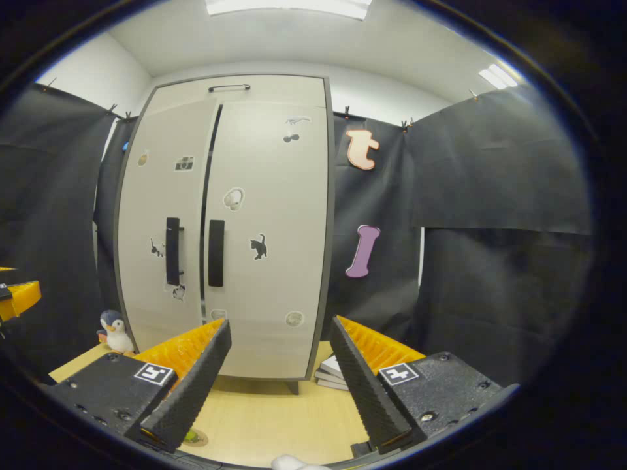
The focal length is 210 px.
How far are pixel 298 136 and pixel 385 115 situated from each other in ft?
3.348

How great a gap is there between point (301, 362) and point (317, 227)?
38.3 centimetres

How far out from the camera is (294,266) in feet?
1.386

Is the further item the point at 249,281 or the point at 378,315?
the point at 378,315

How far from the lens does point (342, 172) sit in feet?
3.315

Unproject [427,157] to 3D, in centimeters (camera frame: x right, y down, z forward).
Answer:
(63.8, -46.9, 94.7)

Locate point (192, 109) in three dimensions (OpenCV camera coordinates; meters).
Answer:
(-0.281, -0.364, 0.369)

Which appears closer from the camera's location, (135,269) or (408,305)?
(135,269)

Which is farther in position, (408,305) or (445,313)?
(408,305)

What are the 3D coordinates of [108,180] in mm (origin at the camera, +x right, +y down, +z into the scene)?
(-1157, -383, 723)

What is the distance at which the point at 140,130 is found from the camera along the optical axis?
0.344 meters

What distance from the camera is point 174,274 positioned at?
0.355 metres

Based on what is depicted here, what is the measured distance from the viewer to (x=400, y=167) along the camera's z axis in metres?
1.071

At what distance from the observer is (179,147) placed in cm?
36.4

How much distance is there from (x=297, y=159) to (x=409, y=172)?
35.89 inches

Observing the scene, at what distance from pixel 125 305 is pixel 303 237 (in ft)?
1.645

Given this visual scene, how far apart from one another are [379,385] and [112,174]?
4.672ft

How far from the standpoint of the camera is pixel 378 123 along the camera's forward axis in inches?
41.32

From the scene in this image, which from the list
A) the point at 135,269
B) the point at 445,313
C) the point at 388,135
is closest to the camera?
the point at 135,269

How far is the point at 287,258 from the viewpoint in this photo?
418 millimetres

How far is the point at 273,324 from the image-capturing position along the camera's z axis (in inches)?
16.48

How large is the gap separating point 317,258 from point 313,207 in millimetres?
121

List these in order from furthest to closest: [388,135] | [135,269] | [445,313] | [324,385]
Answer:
1. [388,135]
2. [445,313]
3. [324,385]
4. [135,269]
